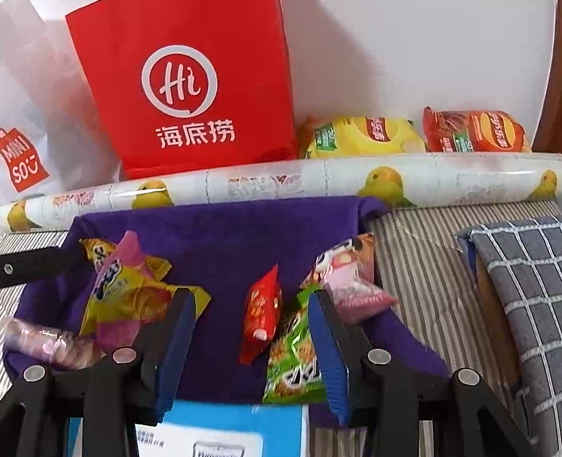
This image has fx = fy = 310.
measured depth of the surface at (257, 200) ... 32 cm
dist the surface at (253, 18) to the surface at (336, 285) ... 24 cm
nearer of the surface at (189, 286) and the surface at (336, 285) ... the surface at (336, 285)
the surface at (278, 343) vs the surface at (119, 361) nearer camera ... the surface at (119, 361)
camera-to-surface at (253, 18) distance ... 24 cm
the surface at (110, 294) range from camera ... 20 cm
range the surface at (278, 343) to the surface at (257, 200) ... 16 cm
